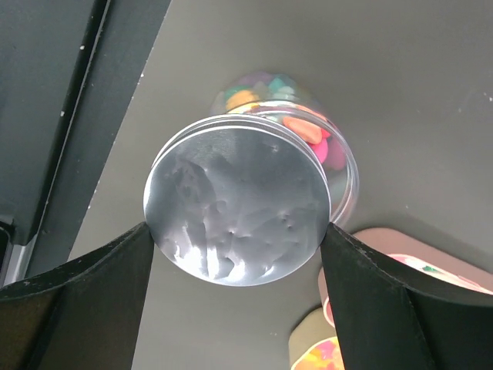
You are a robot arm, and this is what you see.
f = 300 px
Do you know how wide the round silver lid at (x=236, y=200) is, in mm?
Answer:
79 mm
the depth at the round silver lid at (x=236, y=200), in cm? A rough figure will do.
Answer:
13 cm
